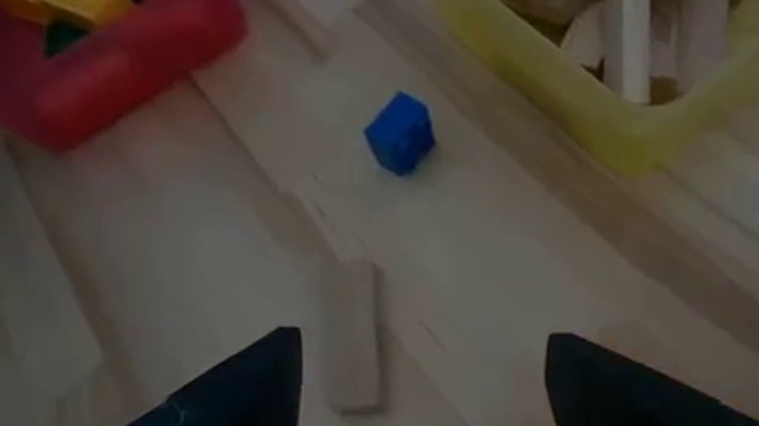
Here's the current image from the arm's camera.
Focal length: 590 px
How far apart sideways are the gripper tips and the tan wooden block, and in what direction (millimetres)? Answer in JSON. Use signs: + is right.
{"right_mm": -20}
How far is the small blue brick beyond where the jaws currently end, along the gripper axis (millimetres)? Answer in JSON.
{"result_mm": 217}
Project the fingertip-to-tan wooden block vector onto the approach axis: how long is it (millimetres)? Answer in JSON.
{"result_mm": 161}
